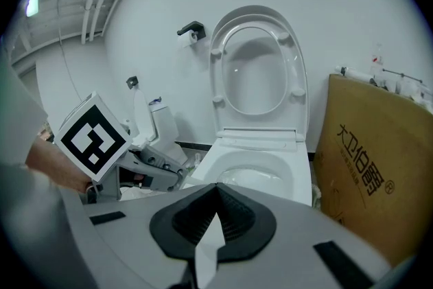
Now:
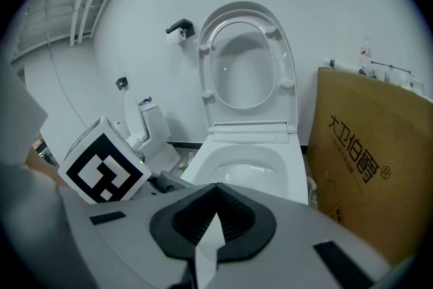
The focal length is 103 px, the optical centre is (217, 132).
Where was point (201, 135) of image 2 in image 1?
[209, 138]
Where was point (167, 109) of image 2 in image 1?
[176, 110]
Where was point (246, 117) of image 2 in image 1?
[255, 123]
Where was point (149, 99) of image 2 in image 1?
[159, 99]
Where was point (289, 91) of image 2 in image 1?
[299, 99]
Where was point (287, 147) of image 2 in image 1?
[294, 155]
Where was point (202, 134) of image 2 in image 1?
[211, 137]
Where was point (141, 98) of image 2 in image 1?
[151, 98]
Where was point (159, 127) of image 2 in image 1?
[168, 127]
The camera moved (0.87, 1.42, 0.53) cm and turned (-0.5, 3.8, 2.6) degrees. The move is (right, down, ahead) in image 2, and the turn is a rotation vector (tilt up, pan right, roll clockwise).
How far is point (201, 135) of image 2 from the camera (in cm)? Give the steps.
Match in image 1: (209, 138)
Lens distortion: small
With the camera's turn undone = (209, 138) rotated by (0.5, -3.8, -2.6) degrees = (202, 138)
Shift in y = 138 - 135 = 3 px, too small to triangulate
Depth by eye: about 104.3 cm
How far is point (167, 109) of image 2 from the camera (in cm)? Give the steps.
Match in image 1: (176, 110)
Lens distortion: small
With the camera's turn undone = (176, 110) rotated by (0.5, -3.8, -2.6) degrees = (167, 110)
Shift in y = 110 - 109 = 1 px, too small to triangulate
Depth by eye: about 102.3 cm
